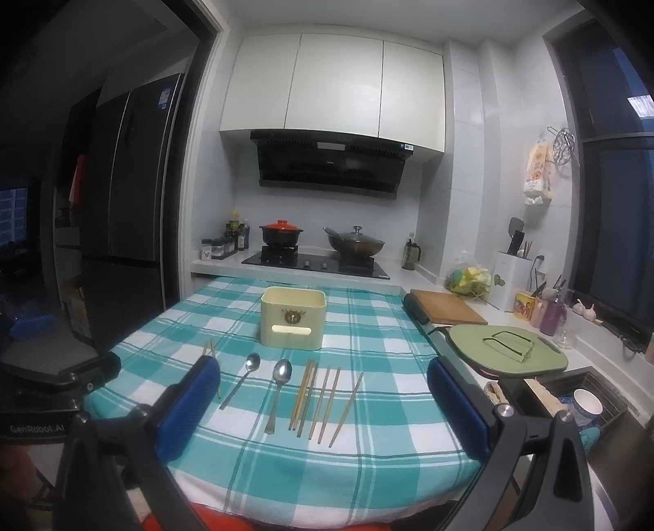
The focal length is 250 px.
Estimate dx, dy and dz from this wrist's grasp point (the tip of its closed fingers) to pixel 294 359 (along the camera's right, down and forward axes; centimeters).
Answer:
(-7.0, 15.0, 45.8)

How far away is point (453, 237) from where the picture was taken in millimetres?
1144

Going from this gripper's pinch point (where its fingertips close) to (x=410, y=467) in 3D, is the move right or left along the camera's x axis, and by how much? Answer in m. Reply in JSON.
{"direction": "right", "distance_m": 0.136}

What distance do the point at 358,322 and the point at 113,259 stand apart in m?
1.43

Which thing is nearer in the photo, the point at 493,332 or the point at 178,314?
the point at 493,332

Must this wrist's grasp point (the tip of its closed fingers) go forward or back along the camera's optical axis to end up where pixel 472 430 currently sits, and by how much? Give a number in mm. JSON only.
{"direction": "back", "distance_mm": 64}

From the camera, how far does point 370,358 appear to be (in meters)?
0.62

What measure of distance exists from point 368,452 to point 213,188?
4.641 feet

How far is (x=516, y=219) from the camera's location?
0.92 m

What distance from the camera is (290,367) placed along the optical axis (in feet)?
1.71

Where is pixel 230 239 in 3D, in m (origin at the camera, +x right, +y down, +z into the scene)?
(-0.546, -0.256, 1.414)

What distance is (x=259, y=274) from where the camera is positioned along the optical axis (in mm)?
1149

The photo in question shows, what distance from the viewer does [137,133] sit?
36.06 inches

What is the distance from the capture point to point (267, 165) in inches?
55.21

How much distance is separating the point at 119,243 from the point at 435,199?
1.85m

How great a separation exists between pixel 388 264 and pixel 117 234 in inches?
67.72

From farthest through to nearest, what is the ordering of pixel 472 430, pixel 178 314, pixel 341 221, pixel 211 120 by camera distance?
pixel 341 221 > pixel 211 120 > pixel 178 314 > pixel 472 430

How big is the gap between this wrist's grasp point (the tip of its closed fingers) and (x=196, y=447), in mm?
327

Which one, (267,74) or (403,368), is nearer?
(403,368)

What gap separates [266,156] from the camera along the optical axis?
1.36 meters

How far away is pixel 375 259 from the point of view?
66.75 inches

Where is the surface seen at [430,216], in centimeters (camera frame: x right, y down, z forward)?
(64.3, -39.2, 136.0)

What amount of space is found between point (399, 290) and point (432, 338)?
454 millimetres

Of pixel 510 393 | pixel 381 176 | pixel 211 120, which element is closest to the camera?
pixel 510 393

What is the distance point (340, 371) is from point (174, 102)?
1418 mm

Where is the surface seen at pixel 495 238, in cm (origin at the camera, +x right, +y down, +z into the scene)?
(81.9, -20.7, 97.0)

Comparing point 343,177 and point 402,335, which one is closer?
point 402,335
